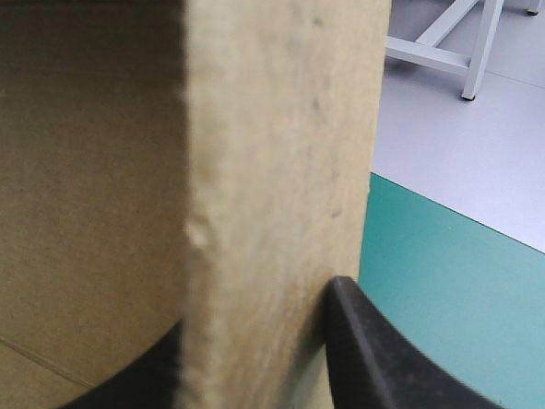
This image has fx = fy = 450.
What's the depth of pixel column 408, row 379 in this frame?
0.07 metres

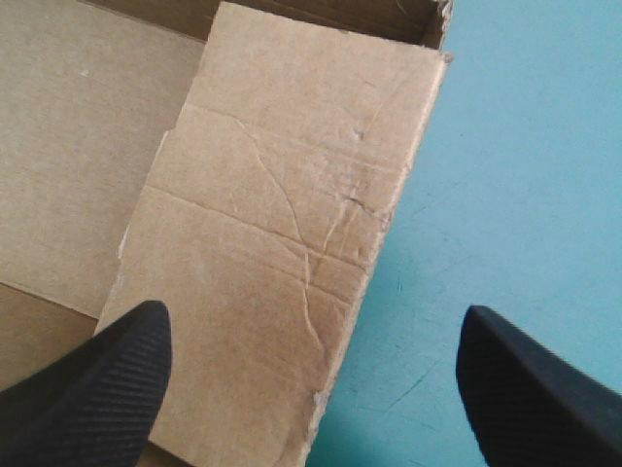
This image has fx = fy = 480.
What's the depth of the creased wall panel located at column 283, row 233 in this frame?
0.17 metres

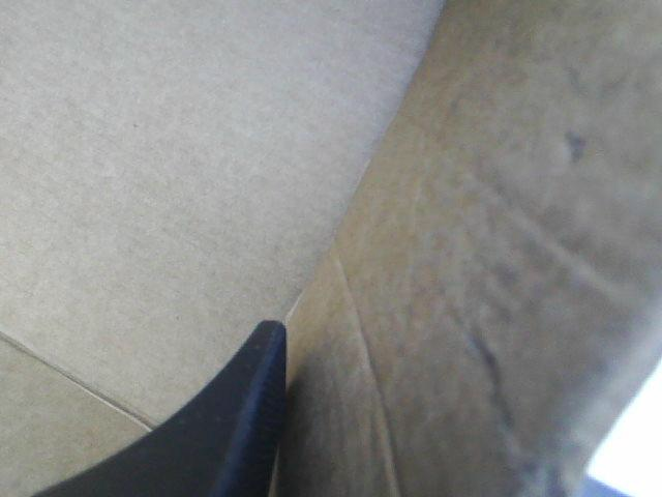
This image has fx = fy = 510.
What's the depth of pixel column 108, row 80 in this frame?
0.21 metres

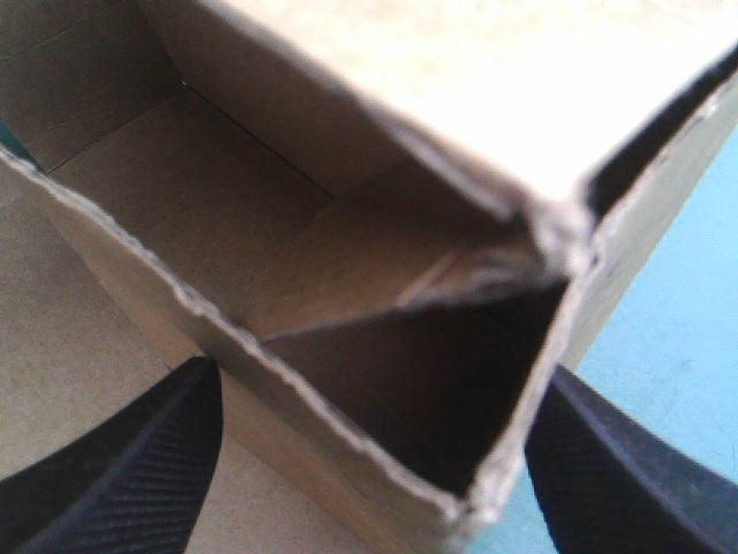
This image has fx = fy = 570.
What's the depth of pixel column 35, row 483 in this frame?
0.07 metres

